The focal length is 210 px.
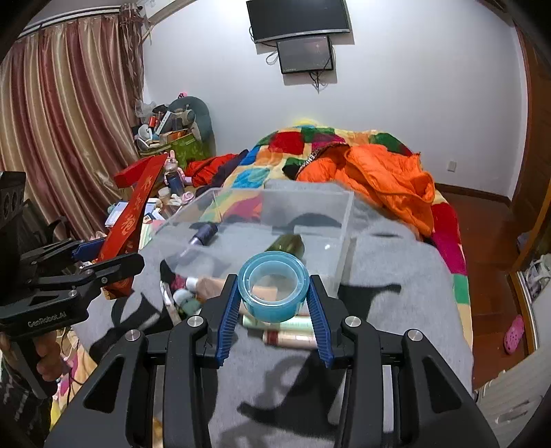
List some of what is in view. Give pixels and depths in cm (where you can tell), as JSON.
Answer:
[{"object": "clear plastic bin", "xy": [344, 220]}, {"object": "purple bottle", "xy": [203, 234], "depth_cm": 35.0}, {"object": "patchwork quilt", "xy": [310, 145]}, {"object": "blue tape roll", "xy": [273, 286], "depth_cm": 11.6}, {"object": "orange jacket", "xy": [385, 179], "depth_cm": 42.4}, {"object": "green bottle", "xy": [287, 244], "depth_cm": 27.1}]

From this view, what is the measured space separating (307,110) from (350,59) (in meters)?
0.58

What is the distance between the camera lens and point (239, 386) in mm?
155

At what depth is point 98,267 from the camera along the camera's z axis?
11.7cm

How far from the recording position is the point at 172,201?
109.5 cm

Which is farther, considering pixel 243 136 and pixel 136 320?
pixel 243 136

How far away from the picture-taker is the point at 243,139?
1.84 m

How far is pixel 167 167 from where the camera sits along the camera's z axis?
3.847 feet

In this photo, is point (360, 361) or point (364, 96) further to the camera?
point (364, 96)

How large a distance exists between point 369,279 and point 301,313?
0.10 m

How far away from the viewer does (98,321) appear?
0.716ft

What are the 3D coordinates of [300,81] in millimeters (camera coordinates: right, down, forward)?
(225, -1154, 1366)

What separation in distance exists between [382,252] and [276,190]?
185mm

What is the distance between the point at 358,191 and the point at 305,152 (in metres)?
0.43

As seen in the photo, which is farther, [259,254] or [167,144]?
[167,144]

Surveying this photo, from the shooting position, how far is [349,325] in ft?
0.24

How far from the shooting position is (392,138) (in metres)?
0.75

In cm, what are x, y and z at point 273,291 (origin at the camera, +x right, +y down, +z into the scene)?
(0.1, 3.4, 11.3)
